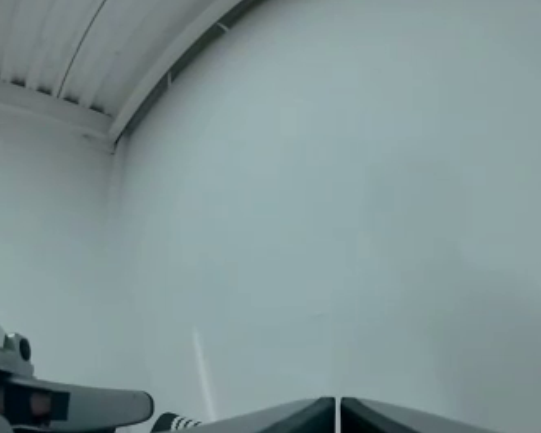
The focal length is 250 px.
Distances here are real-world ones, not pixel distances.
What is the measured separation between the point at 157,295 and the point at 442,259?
121.2 centimetres

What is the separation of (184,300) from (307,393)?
0.647m

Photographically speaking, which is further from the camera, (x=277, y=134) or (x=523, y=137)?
(x=277, y=134)

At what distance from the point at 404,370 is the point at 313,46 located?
110.6 cm

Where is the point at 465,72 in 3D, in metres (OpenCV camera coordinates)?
(0.469, -0.411, 0.494)

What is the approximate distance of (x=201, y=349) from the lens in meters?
0.877

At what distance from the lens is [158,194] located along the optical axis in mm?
1356

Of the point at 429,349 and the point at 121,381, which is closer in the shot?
the point at 429,349

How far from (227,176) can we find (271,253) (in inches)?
15.43

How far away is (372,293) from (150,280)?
1124mm

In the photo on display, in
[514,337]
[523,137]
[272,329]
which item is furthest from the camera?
[272,329]

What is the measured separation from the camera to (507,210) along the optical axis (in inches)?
14.35

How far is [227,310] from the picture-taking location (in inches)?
32.39

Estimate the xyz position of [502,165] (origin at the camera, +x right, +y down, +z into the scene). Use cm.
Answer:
(48.3, -14.2, 39.1)

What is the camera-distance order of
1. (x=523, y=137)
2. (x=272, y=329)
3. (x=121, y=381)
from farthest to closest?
(x=121, y=381) > (x=272, y=329) > (x=523, y=137)

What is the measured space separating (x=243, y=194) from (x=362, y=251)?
0.487m

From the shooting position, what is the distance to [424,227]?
47.8 centimetres

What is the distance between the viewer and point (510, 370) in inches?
10.53

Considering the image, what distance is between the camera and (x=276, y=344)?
2.160ft

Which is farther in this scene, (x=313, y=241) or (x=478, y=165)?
(x=313, y=241)

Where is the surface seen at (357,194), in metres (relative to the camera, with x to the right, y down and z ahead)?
(0.219, -0.062, 0.610)

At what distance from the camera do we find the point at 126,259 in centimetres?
150.1

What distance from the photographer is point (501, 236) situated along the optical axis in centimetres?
36.1
